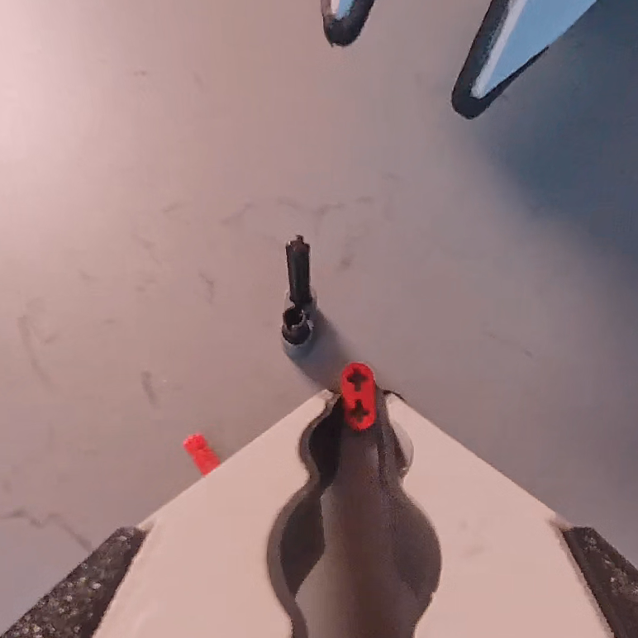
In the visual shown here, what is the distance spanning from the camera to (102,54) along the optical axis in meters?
0.190

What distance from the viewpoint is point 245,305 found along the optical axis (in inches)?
6.45

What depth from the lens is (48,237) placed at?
0.170 meters

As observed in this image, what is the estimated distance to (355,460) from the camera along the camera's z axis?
14.9 centimetres

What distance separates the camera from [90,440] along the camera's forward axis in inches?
5.94

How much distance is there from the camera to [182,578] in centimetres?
8.4

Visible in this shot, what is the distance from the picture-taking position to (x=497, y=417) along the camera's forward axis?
153mm

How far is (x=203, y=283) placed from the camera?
0.166 metres

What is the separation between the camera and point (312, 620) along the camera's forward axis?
0.442 feet
